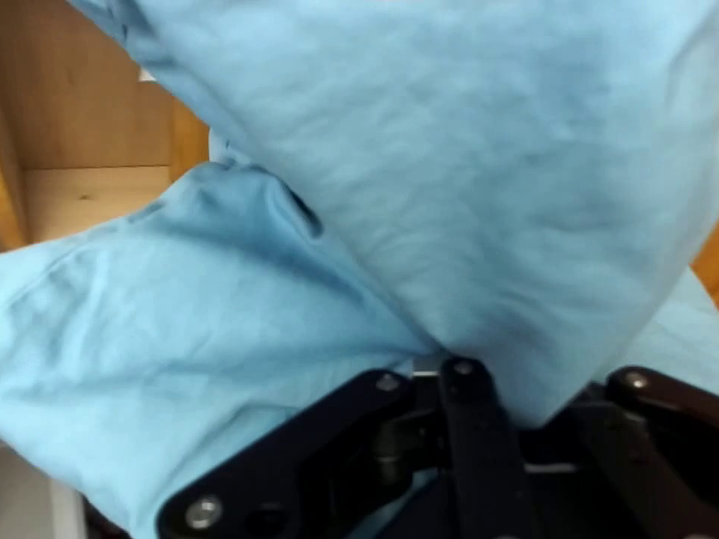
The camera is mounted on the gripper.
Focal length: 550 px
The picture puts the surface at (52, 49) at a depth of 20.1 inches.
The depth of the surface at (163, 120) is 24.0 inches.
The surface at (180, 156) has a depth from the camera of 17.8 inches.
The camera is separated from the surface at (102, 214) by 23.9 inches.
